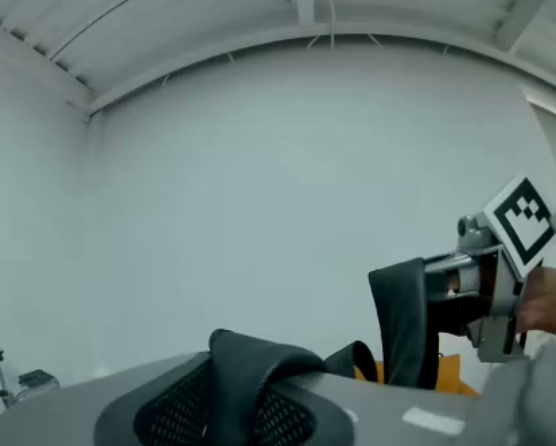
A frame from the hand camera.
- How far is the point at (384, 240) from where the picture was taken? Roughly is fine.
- 110 centimetres
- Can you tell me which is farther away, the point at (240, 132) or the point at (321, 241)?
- the point at (240, 132)
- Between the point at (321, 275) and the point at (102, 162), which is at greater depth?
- the point at (102, 162)
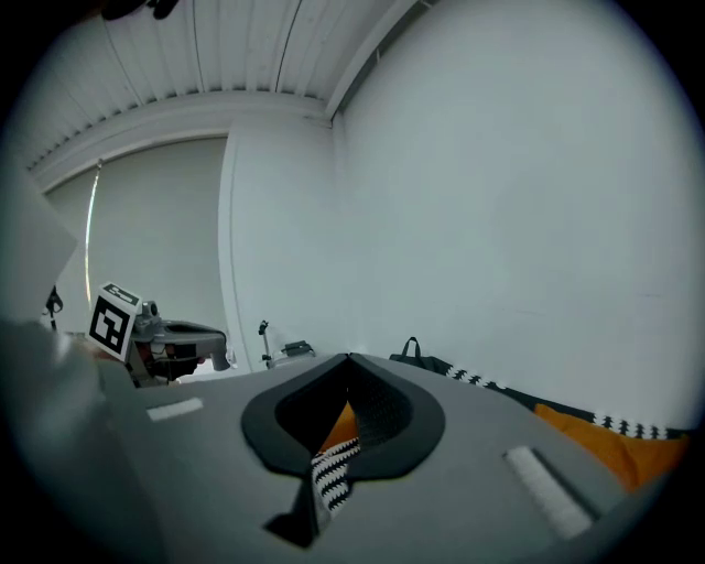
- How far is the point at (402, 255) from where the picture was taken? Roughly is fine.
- 93 centimetres
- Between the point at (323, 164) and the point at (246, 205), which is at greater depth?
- the point at (323, 164)
